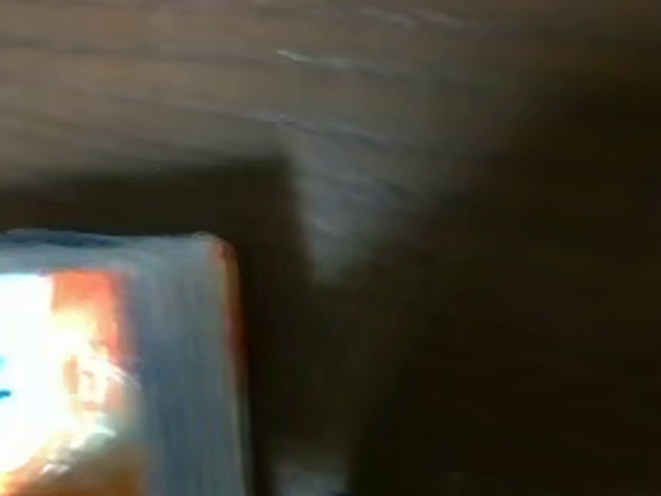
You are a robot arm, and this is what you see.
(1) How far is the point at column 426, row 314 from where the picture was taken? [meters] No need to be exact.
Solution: 0.09 meters
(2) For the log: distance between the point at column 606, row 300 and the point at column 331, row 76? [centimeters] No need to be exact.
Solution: 4 centimeters
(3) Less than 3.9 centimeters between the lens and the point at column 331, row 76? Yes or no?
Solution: no
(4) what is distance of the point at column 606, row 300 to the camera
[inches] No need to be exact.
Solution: 4 inches
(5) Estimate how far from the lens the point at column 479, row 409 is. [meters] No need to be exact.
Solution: 0.09 meters
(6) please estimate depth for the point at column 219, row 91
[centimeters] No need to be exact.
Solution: 10 centimeters
